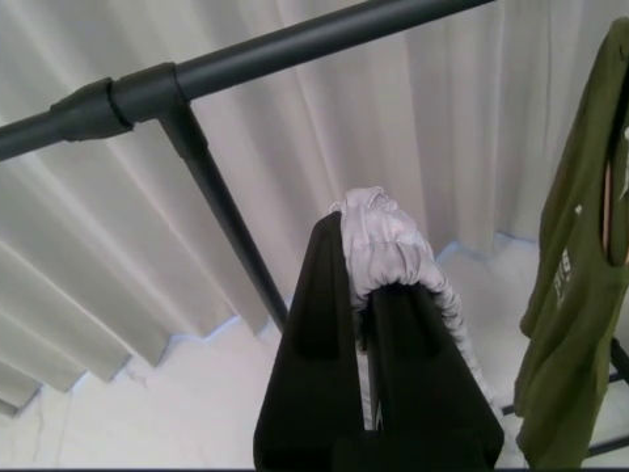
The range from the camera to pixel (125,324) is 4.3 feet.
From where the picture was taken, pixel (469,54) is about 2.9 feet away.
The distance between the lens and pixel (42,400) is 4.8 feet.
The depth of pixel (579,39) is 2.9 feet.
